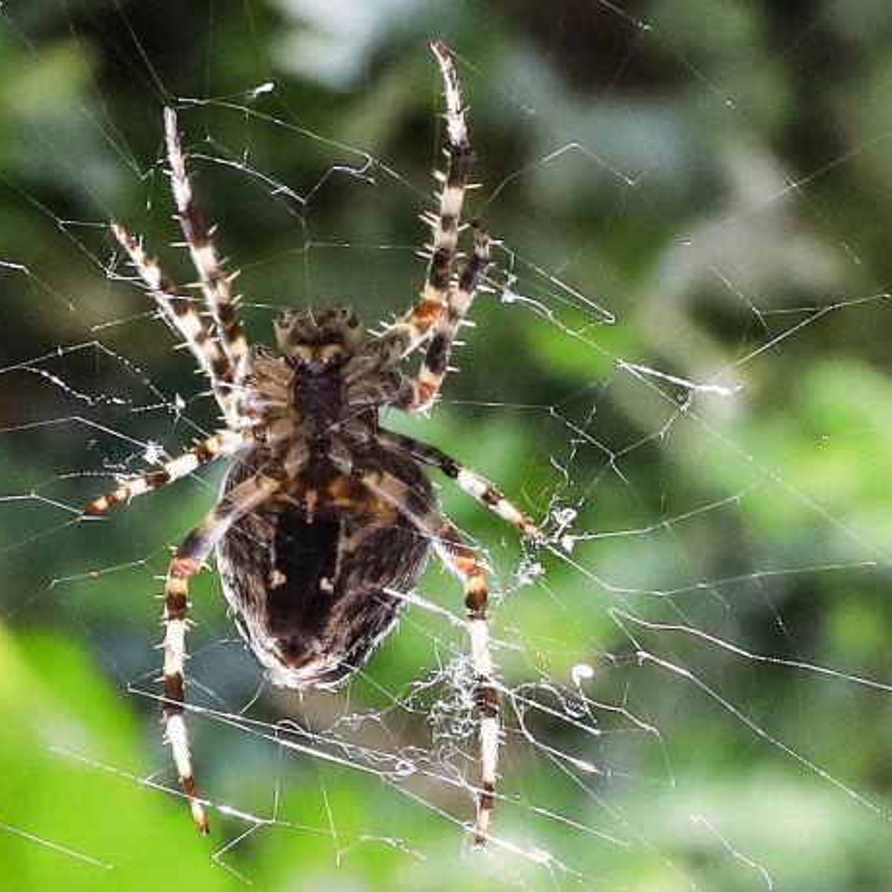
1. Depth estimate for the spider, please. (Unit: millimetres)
55 mm
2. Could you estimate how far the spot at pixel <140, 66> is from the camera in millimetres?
70 mm
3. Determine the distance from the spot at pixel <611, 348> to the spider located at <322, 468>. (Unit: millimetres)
20 mm
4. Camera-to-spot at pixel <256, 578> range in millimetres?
54 mm
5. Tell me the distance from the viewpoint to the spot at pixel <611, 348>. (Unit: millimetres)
70 mm
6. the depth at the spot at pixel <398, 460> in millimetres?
56 mm
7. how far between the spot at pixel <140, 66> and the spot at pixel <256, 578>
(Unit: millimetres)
27 mm
